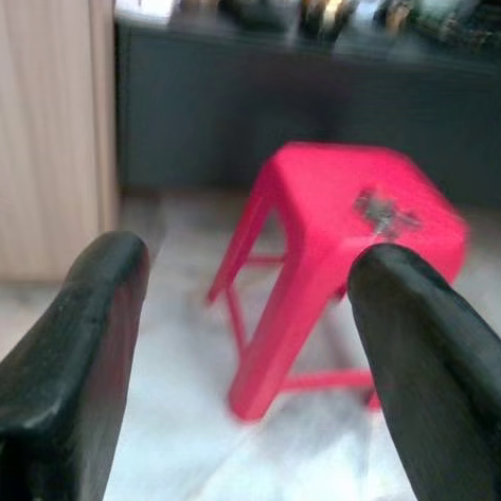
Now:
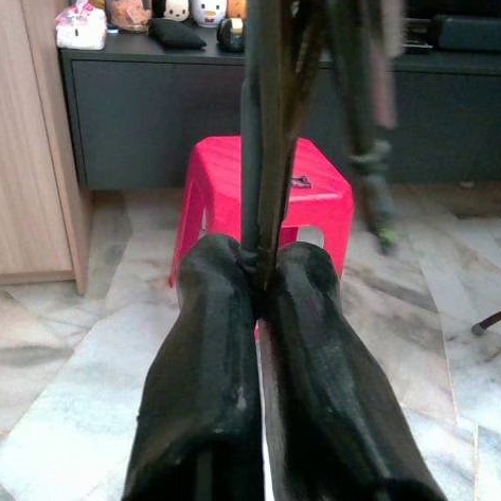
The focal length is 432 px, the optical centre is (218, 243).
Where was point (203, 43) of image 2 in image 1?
[285, 26]
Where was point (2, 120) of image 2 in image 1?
[42, 103]
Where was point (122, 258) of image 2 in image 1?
[155, 263]
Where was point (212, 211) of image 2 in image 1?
[299, 244]
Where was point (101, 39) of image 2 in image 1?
[168, 10]
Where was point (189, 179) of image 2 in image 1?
[257, 192]
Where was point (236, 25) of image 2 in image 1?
[330, 6]
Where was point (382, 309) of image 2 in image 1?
hidden
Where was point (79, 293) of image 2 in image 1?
hidden
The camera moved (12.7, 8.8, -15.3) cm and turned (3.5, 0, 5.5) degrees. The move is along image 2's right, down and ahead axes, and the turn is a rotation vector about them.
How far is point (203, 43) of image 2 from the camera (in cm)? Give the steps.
Match in image 1: (285, 26)
Lens distortion: small
Corrected for the turn = (285, 26) rotated by (-3.5, 0, -5.5) degrees = (264, 53)
Shift in x = 264 - 203 = 61 px
Pixels from centre = 264 - 218 = 46 px
Depth = (focal length * move right - pixels from centre * move ahead) / shift = (432 * 12.7 - 46 * (-15.3)) / 61 = (5486.4 - (-703.8)) / 61 = 6190.2 / 61 = 101.5 cm
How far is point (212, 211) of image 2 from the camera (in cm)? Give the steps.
Match in image 1: (299, 244)
Lens distortion: small
Corrected for the turn = (299, 244) rotated by (-3.5, 0, -5.5) degrees = (300, 263)
Shift in x = 300 - 212 = 88 px
Pixels from centre = 300 - 218 = 82 px
Depth = (focal length * move right - pixels from centre * move ahead) / shift = (432 * 12.7 - 82 * (-15.3)) / 88 = (5486.4 - (-1254.6)) / 88 = 6741 / 88 = 76.6 cm
